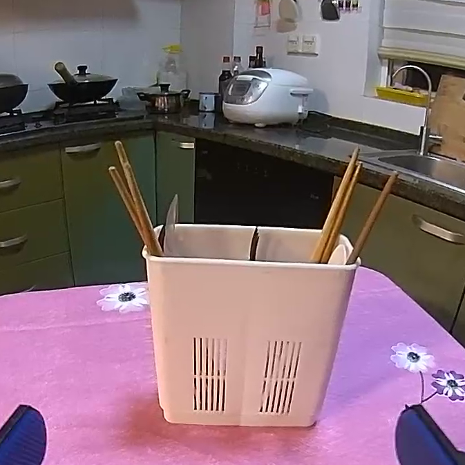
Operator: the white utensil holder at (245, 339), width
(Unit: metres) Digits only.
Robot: 0.13
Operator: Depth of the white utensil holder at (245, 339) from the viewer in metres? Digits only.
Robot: 0.30
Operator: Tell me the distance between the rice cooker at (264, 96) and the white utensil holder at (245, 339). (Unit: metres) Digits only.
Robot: 1.27
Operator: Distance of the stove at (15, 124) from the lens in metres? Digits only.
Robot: 1.41
